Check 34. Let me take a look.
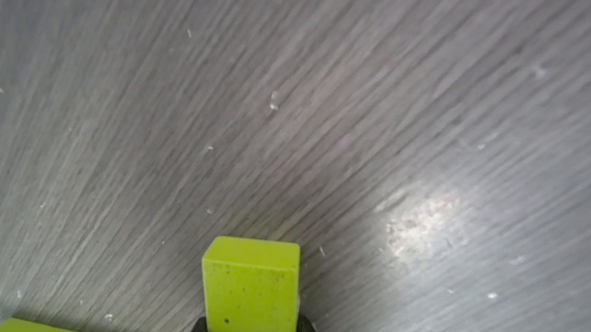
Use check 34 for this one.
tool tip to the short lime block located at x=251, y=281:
3.3 centimeters
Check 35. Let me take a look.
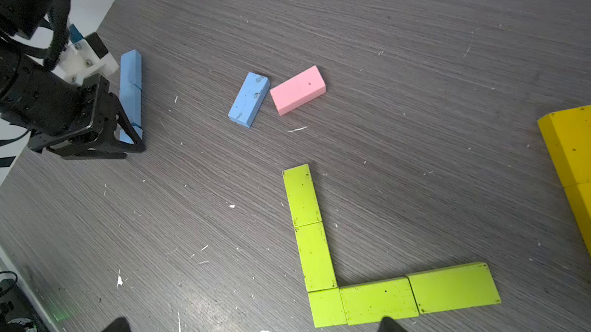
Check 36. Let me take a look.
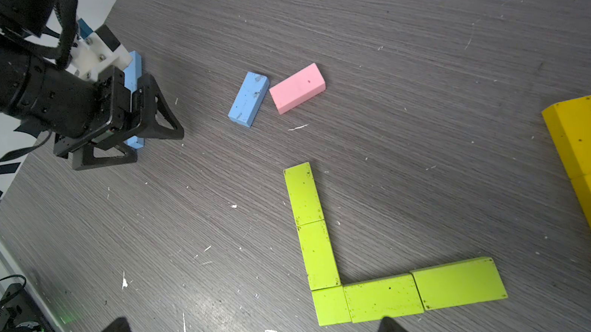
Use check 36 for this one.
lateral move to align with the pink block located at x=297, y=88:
4.1 centimeters to the right
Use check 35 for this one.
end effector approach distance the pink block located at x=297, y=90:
24.7 centimeters
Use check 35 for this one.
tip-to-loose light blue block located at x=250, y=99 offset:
1.5 centimeters to the left, 3.7 centimeters up, 26.2 centimeters forward
